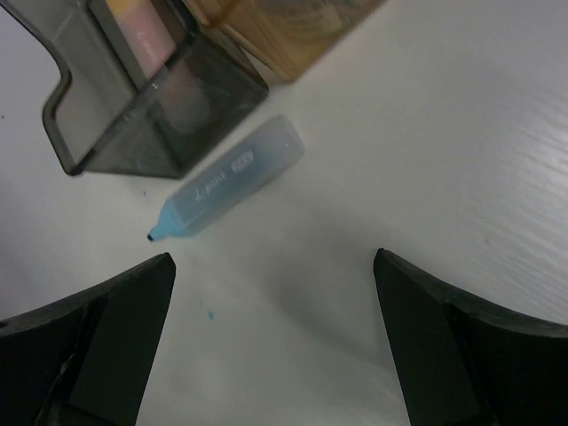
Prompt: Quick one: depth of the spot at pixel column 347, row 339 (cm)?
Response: 15.6cm

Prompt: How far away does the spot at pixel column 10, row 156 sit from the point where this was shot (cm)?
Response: 26.3cm

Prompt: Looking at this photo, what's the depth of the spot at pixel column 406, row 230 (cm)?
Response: 14.6cm

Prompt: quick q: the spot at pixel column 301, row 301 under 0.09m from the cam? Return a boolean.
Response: false

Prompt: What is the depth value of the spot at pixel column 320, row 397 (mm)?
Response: 161mm

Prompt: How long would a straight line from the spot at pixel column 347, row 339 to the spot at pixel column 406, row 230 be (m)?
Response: 0.055m

